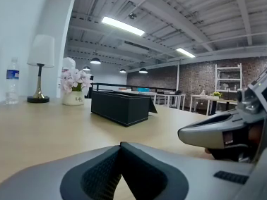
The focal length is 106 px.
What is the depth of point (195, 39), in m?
2.834
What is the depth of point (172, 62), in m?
4.480
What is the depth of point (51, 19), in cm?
91.3
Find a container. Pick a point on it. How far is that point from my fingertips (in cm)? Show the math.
Where the fingertips would meet: pixel (126, 140), depth: about 11.0 cm
Container: pixel (120, 106), depth: about 32.2 cm
Ahead = object depth - fingertip depth = 32.2 - 11.0 = 21.2 cm
Right of the fingertips: about -0.4 cm
Down from the fingertips: about -0.6 cm
Distance = sqrt(ahead^2 + right^2 + down^2) = sqrt(21.2^2 + (-0.4)^2 + (-0.6)^2) = 21.2 cm
